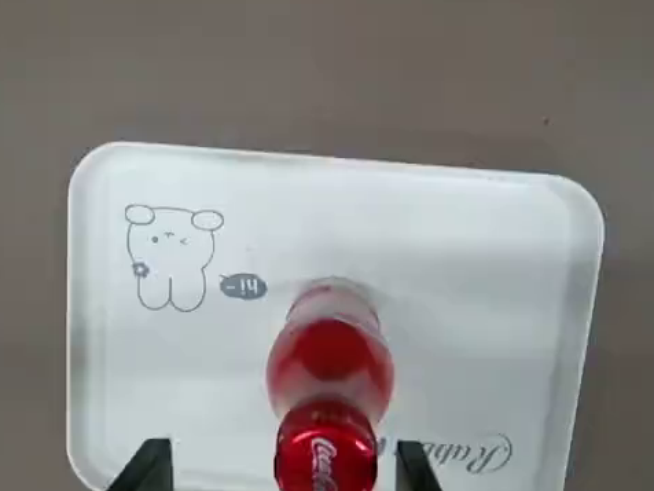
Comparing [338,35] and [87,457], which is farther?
[87,457]

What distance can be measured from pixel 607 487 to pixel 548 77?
9.91 inches

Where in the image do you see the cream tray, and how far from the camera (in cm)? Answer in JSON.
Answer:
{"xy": [477, 252], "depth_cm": 31.3}

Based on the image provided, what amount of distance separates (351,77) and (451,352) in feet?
0.561

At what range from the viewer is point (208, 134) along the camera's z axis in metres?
0.316

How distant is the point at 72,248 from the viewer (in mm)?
321

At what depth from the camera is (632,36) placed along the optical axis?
0.307 meters

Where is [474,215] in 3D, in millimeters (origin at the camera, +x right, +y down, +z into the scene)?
(85, -17, 312)

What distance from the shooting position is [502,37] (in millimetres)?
309

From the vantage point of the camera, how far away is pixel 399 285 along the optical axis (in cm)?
31.7

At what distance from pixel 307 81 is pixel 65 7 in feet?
0.480

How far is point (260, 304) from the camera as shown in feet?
1.051

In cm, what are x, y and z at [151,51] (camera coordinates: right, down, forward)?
(-10.1, -11.2, 31.3)

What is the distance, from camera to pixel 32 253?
1.062 ft

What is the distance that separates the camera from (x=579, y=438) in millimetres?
324

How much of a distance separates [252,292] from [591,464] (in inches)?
9.31
